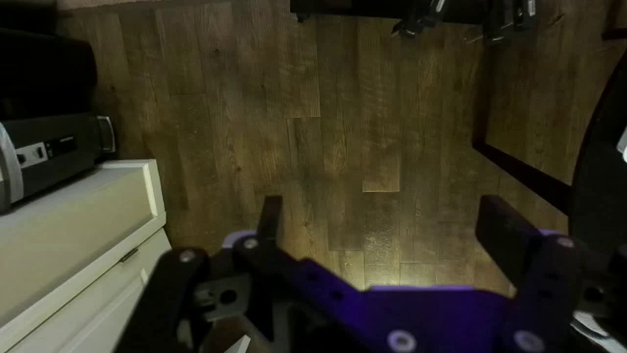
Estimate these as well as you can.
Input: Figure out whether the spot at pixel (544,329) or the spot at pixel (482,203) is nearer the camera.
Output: spot at pixel (544,329)
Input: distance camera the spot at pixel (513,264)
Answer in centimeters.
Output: 13.3
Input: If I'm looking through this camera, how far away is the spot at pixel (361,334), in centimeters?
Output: 7.2
